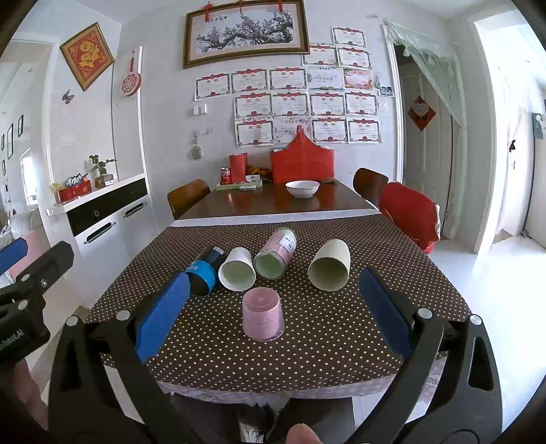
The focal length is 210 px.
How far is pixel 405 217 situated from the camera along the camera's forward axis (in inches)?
28.71

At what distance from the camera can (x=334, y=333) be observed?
285 millimetres

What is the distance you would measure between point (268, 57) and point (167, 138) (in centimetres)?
101.6

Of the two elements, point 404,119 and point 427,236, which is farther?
point 404,119

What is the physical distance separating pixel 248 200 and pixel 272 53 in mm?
1152

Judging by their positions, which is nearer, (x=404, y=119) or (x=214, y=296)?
(x=214, y=296)

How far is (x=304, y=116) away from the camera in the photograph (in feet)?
4.673

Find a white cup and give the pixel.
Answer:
(237,269)

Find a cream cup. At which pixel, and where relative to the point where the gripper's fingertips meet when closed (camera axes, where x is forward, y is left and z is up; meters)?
(330,265), offset (0.297, -0.118, -0.078)

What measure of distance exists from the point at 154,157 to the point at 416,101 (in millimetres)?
2858

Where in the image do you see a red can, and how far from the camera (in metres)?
(225,176), 1.384 metres

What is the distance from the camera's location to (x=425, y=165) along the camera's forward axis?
2.003 m

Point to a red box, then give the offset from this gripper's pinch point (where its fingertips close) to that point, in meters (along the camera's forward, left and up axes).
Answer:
[302,164], offset (1.203, -0.181, 0.339)

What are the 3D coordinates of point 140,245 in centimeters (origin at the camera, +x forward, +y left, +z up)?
(144.4, 108.2, -27.9)

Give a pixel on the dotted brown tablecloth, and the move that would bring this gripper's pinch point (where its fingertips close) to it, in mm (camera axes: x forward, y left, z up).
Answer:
[239,352], offset (134, 54, -176)

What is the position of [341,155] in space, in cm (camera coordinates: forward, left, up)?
(151.0, -51.3, 42.7)

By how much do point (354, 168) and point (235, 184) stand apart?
0.911 meters

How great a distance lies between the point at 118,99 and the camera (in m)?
1.304

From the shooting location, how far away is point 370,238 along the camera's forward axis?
1.881ft

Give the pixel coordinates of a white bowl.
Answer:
(302, 189)

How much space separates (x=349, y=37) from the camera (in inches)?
46.17

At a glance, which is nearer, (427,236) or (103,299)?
(103,299)

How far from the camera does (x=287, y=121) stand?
143.9cm
